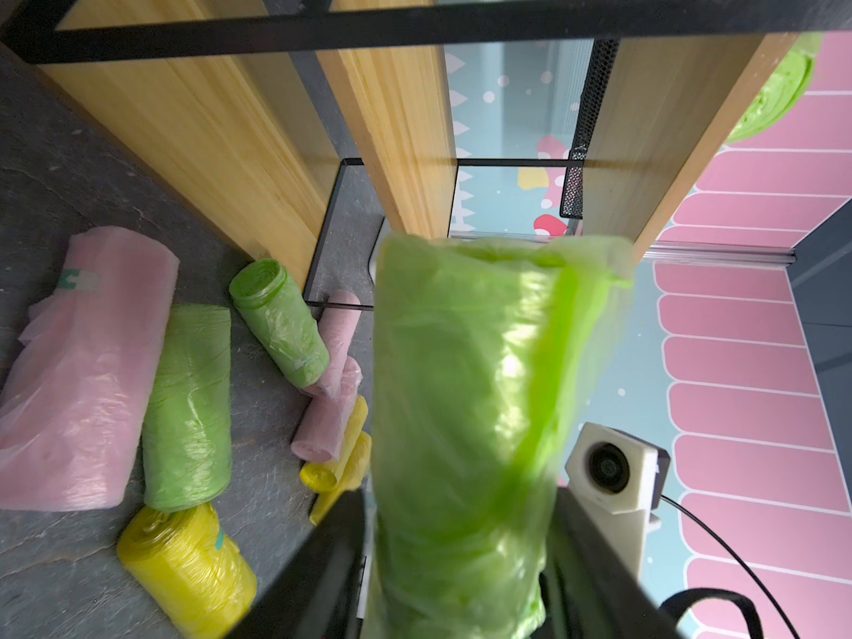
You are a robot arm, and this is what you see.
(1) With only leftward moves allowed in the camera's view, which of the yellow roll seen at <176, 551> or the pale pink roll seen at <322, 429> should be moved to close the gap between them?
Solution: the pale pink roll
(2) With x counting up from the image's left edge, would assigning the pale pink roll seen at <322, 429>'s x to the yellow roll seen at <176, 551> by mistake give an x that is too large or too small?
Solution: too large
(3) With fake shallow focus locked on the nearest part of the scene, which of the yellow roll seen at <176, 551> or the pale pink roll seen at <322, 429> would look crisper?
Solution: the yellow roll
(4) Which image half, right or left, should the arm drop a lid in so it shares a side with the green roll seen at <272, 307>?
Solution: left
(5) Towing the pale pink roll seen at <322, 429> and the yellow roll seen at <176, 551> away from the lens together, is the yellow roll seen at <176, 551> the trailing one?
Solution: yes
